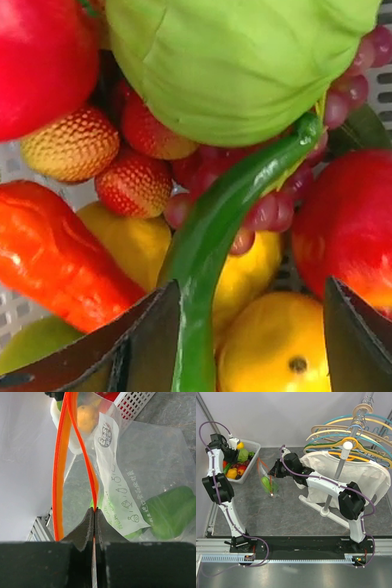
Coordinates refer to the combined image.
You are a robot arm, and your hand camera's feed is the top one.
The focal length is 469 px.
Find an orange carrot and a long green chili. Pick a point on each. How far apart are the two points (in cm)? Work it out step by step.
Orange carrot: at (47, 254), depth ≈ 18.2 cm
Long green chili: at (207, 254), depth ≈ 16.7 cm
Difference across the image ≈ 6.4 cm
Depth difference = 18.2 − 16.7 = 1.5 cm
Distance = √(difference across the image² + depth difference²) = √(6.4² + 1.5²) = 6.6 cm
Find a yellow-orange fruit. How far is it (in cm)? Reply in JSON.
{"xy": [273, 361], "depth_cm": 18.6}
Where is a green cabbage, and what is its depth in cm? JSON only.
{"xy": [237, 28], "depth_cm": 12.2}
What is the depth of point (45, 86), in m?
0.143
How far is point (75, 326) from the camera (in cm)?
19.9
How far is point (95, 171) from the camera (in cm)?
19.9
